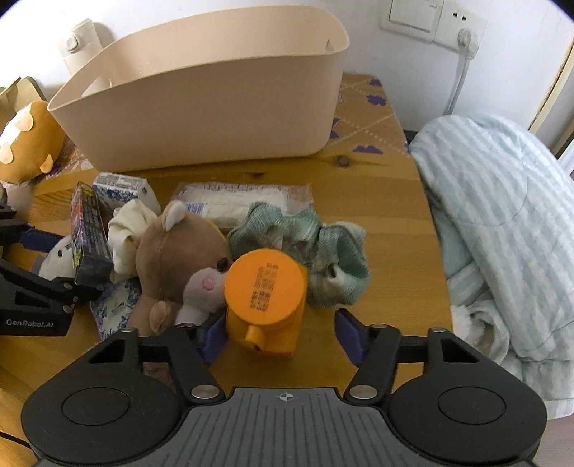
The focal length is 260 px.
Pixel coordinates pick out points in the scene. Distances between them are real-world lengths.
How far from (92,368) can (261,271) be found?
3.03 inches

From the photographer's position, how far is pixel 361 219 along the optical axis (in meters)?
0.219

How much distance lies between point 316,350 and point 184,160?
21.0 centimetres

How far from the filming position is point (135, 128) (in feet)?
0.631

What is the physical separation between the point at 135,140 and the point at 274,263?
0.198 meters

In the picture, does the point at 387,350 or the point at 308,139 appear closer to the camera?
the point at 387,350

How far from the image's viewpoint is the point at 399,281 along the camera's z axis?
0.192 meters

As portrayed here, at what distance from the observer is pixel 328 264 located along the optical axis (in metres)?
0.146

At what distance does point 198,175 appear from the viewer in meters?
0.245

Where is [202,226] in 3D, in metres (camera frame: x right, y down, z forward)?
(-0.049, -0.012, 0.154)

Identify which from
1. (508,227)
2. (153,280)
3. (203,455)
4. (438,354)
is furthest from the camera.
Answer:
(508,227)

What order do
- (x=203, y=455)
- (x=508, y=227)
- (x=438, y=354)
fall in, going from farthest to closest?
1. (x=508, y=227)
2. (x=438, y=354)
3. (x=203, y=455)

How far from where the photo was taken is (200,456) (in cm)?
3.5

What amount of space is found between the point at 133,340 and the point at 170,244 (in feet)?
0.253

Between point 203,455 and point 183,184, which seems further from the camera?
point 183,184

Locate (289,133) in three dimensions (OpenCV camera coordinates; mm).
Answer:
(6, -99, 218)

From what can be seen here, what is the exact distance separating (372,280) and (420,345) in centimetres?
11.9

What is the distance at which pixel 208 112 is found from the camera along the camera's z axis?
19.0cm

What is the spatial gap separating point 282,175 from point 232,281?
15.7 cm

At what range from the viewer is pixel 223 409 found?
0.161ft

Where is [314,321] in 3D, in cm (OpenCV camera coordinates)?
(2.2, 5.3, 17.9)

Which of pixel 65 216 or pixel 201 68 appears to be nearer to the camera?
pixel 201 68

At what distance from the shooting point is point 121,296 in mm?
174
